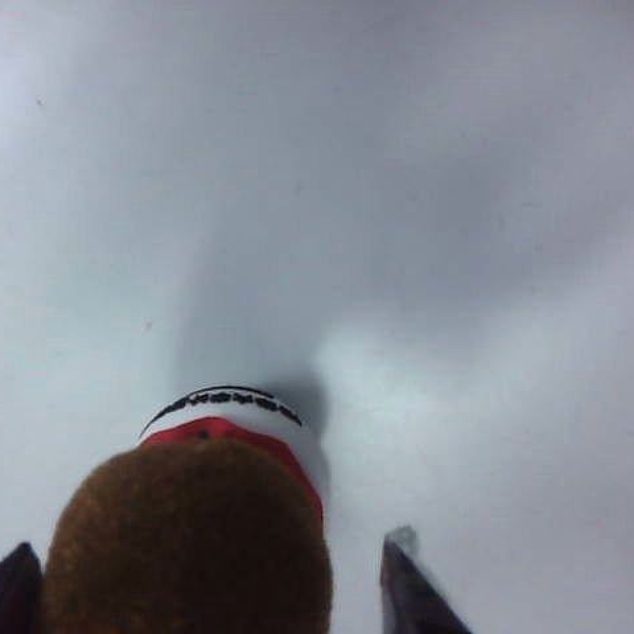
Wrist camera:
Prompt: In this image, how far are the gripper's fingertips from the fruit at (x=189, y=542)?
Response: 1.5 centimetres

